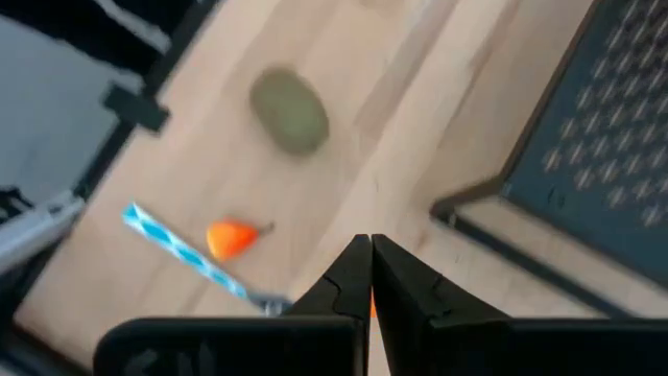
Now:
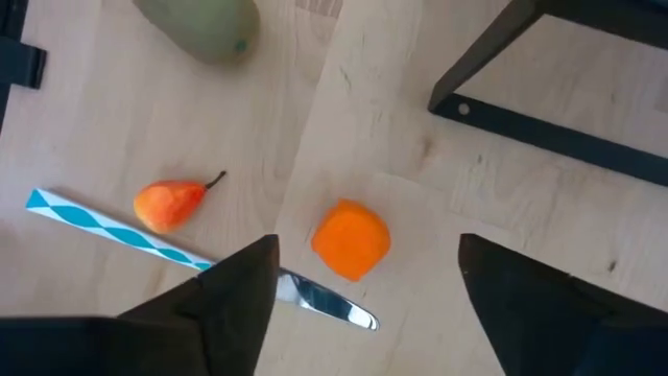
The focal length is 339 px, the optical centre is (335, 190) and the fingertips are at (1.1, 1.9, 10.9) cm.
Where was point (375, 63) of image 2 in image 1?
[397, 177]
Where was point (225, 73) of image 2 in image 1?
[293, 159]
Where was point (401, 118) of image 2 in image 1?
[408, 216]
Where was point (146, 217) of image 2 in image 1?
[213, 246]
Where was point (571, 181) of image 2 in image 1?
[518, 285]
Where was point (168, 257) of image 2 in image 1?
[214, 280]
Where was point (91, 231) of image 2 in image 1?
[162, 246]
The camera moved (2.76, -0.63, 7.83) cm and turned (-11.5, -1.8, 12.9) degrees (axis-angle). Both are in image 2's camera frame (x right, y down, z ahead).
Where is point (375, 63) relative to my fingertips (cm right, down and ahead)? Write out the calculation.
Same point in image 1: (397, 177)
Lens distortion: small
Without the rotation = (397, 177) rotated by (11.5, 1.8, -12.9) degrees = (398, 92)
Parallax in y = 92 - 63 = 29 px
Pixels from centre = 92 - 190 = -98 px
Depth = (focal length × move down - pixels from centre × move ahead) / parallax = (339 × (-0.63) - (-98) × 7.83) / 29 = (-213.57 - (-767.34)) / 29 = 553.77 / 29 = 19.1 cm
Right of the camera = (x - centre x) × depth / focal length = (375 - 335) × 19.1 / 339 = 2.3 cm
Down from the camera = (y - centre y) × depth / focal length = (63 - 190) × 19.1 / 339 = -7.2 cm
Offset = (right, down, depth) - fingertips = (2.3, -7.2, 19.1) - (1.1, 1.9, 10.9) = (1.2, -9.1, 8.2) cm
Would closing now pinch that exact spot? no
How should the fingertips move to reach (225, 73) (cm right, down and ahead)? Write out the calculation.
Same point in image 1: (293, 159)
Lens distortion: small
Without the rotation = (293, 159) rotated by (11.5, 1.8, -12.9) degrees = (289, 98)
Parallax in x = 289 - 225 = 64 px
Pixels from centre = 289 - 335 = -46 px
Depth = (focal length × move right - pixels from centre × move ahead) / parallax = (339 × 2.76 - (-46) × 7.83) / 64 = (935.64 - (-360.18)) / 64 = 1295.82 / 64 = 20.2 cm
Right of the camera = (x - centre x) × depth / focal length = (225 - 335) × 20.2 / 339 = -6.6 cm
Down from the camera = (y - centre y) × depth / focal length = (73 - 190) × 20.2 / 339 = -7.0 cm
Offset = (right, down, depth) - fingertips = (-6.6, -7.0, 20.2) - (1.1, 1.9, 10.9) = (-7.7, -8.9, 9.3) cm
Would closing now pinch that exact spot? no
